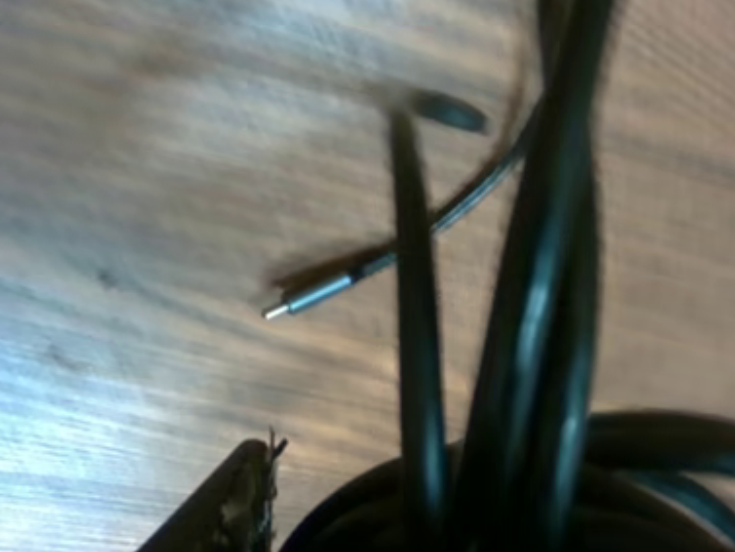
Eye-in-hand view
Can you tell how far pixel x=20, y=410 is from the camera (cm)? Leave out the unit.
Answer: 18.9
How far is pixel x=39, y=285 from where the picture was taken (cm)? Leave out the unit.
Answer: 17.6
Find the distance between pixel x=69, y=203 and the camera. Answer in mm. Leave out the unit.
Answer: 170
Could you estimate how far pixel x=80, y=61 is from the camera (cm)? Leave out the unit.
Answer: 15.8
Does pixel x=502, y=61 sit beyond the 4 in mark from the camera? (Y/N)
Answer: Y
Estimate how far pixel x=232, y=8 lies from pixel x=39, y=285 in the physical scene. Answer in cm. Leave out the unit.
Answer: 9.2
